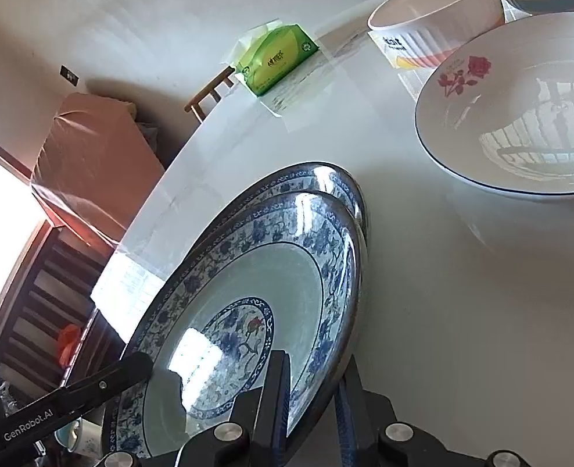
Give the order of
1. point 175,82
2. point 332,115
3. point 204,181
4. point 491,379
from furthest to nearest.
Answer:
point 175,82
point 204,181
point 332,115
point 491,379

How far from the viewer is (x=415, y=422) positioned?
0.113m

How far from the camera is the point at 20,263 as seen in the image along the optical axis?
90.43 inches

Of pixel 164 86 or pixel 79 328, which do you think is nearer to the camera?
pixel 164 86

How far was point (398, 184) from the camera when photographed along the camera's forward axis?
201mm

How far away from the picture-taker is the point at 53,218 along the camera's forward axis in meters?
2.349

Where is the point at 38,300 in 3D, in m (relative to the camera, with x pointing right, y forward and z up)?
(-1.983, 2.307, -0.470)

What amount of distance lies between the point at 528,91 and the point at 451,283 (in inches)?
5.16

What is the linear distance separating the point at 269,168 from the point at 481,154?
0.217 metres

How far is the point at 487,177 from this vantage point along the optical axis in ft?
0.422

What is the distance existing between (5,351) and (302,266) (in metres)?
3.053

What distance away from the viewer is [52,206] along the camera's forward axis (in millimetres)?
2192

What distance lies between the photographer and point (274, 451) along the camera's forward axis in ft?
0.232

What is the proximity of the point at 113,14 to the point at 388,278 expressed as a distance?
6.928ft

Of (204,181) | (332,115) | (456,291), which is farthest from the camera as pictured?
(204,181)

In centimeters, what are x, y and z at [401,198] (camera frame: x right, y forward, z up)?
(6.3, 19.2, 2.0)

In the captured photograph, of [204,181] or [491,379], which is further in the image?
[204,181]

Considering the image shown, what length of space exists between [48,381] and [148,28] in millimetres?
2589

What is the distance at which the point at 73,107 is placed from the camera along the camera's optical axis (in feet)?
7.079

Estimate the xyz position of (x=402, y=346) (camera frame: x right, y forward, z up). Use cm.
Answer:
(4.8, 13.8, -4.6)

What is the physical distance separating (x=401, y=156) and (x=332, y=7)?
1.221 m

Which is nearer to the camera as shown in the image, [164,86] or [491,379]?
[491,379]

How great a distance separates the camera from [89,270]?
2580mm
